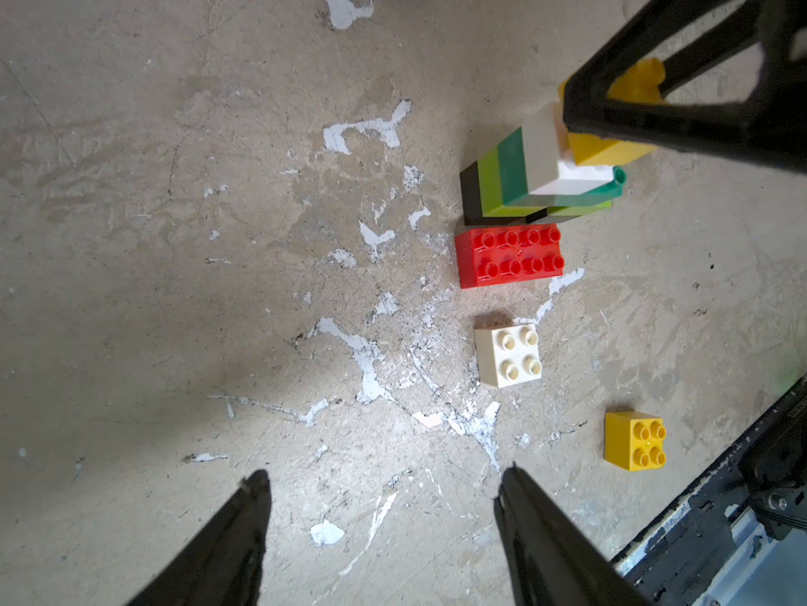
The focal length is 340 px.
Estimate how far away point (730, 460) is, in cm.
28.8
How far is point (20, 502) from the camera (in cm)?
14.0
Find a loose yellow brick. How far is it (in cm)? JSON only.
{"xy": [634, 440], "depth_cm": 22.8}
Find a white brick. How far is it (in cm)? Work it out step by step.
Position in the image: (508, 354)
Endpoints: (477, 359), (539, 353)
Apparent span = √((539 − 477)² + (359 − 353)²) = 62 px
Real span ≈ 3.7 cm
Depth = focal length × real span ÷ apparent span = 340 × 3.7 ÷ 62 = 20.3 cm
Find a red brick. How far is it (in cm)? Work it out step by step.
Position in the image: (510, 256)
Endpoints: (457, 260), (559, 246)
Apparent span = √((559 − 457)² + (260 − 246)²) = 103 px
Real span ≈ 6.7 cm
Depth = focal length × real span ÷ apparent span = 340 × 6.7 ÷ 103 = 22.1 cm
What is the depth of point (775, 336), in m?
0.320
